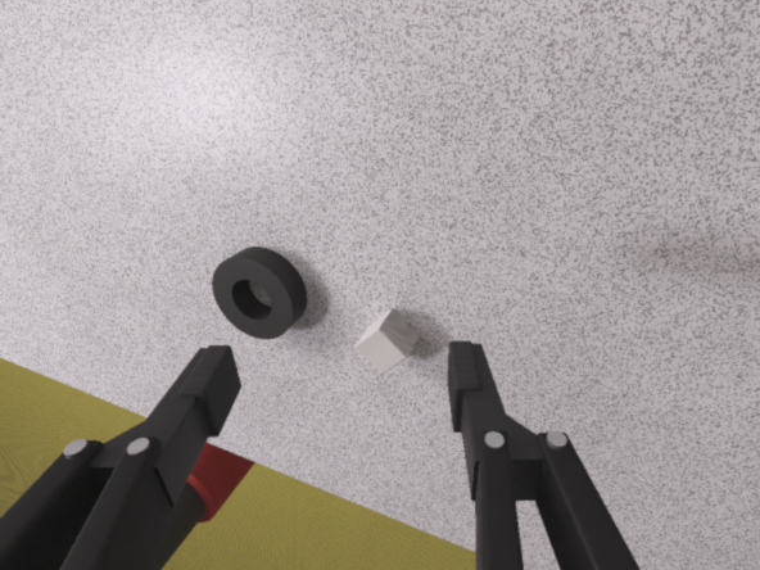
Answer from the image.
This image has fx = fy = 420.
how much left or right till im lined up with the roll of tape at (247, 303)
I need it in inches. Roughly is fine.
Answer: left: 4 in
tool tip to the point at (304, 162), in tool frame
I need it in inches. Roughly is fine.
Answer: left: 2 in, up: 1 in and forward: 6 in
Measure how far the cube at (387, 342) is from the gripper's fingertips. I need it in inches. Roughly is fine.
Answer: about 5 in
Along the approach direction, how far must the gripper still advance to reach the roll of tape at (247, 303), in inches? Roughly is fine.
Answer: about 6 in
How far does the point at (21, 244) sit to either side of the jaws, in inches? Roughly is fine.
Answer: left: 13 in
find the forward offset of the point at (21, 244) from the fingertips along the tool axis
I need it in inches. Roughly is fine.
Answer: about 9 in
